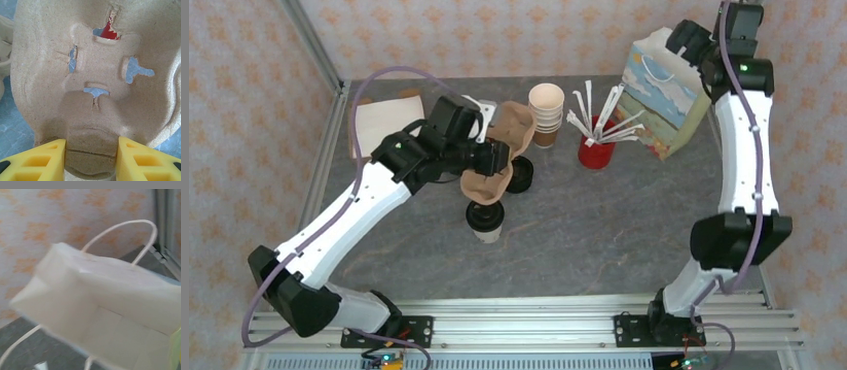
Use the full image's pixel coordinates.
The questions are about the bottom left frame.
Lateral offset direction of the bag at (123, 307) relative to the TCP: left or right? right
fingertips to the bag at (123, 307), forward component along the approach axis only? 0.270 metres
